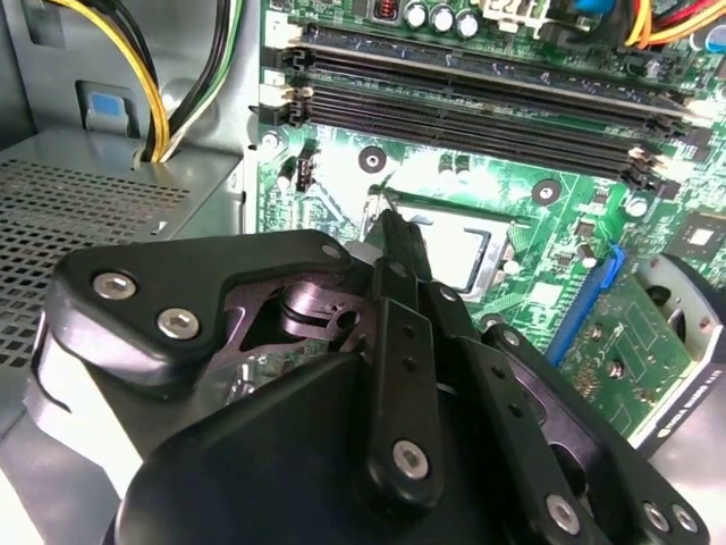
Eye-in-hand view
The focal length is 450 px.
Input: From this vantage point, how far off is the spot at pixel [631, 135]? In centimetres, please.
Output: approximately 17.3 centimeters
Input: What distance separates the spot at pixel [77, 521] from the camera? In centimetres, please.
Output: approximately 11.6 centimeters
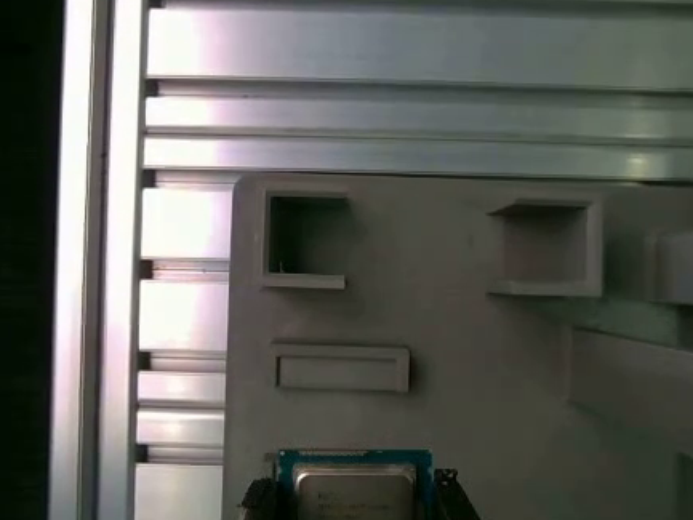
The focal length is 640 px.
Input: From this vantage point, how far off is the spot at pixel [56, 56]? In centimetres, please.
Output: approximately 110.9 centimeters
Input: What distance separates the spot at pixel [28, 119] from the camera? In centimetres, please.
Output: approximately 110.6 centimeters
